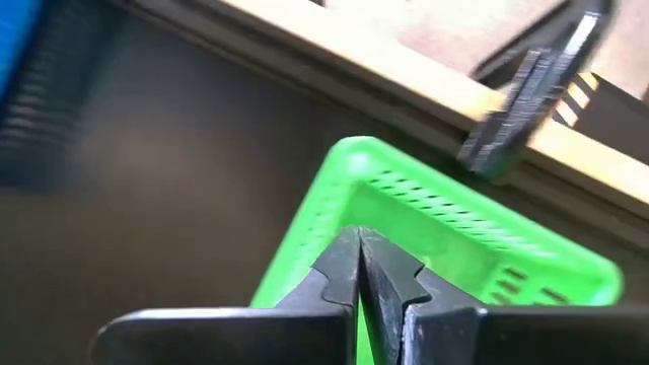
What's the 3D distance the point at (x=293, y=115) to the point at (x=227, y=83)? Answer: Roughly 1.6 inches in a straight line.
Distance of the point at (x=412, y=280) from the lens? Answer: Close to 2.7 inches.
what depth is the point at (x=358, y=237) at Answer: The point at (x=358, y=237) sits about 3.7 inches away.
